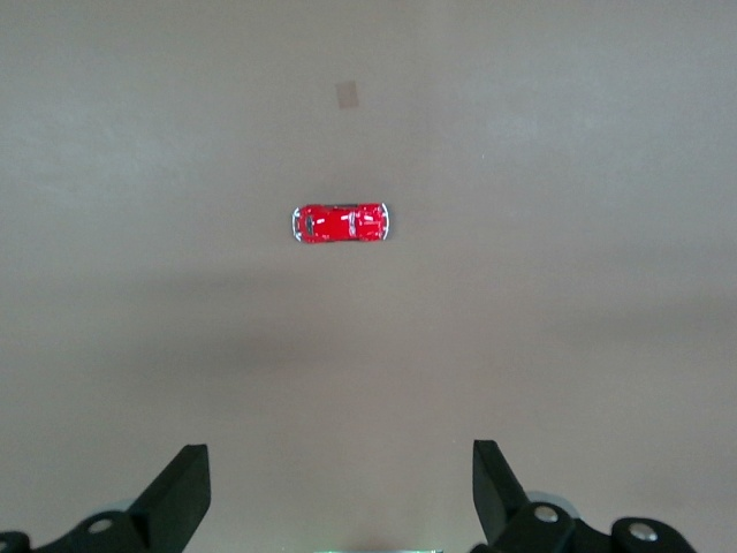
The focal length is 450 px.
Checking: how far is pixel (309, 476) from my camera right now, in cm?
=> 63.7
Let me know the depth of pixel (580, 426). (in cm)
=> 60.8
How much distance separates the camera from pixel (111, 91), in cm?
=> 53.0
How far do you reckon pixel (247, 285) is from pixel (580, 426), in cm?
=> 49.0
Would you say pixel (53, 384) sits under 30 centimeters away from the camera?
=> no
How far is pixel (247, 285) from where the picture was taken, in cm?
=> 57.8
